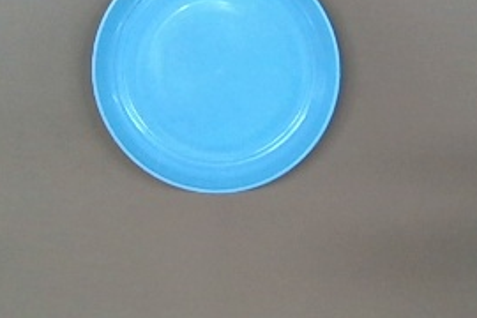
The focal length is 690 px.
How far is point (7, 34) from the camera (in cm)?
56.1
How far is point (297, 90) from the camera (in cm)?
57.3
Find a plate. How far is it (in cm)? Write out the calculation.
Position in the image: (216, 55)
Opposite edges: (92, 69), (340, 69)
Apparent size = 340 - 92 = 248 px
Real size: about 20.1 cm
Depth = focal length * real size / apparent size = 690 * 20.1 / 248 = 55.9 cm
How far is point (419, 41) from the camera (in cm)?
57.6
